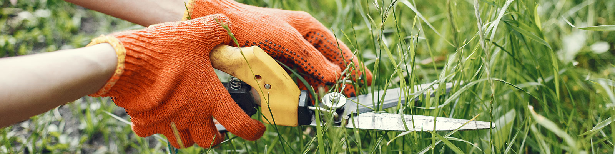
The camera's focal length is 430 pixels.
I'd like to know the distance between the orange knit glove near x=175, y=83 and the yellow shear handle near x=261, y=81.

I get 87 mm.

The orange knit glove near x=175, y=83 vs the point at x=55, y=76: is the first one farther from the camera? Yes or no?

Yes

I'm wondering how far the point at x=200, y=9 is from the point at x=212, y=54.

They're about 72 mm apart.

Roughly how far is the point at x=55, y=76 from the point at x=188, y=97 in the actual scene?

Straight line: 121 mm.

Checking: how far is the yellow shear handle from my camera right now?

It's 452 mm away.

Can you tell how far the point at x=188, y=97 is from the camera?

427 mm or so.

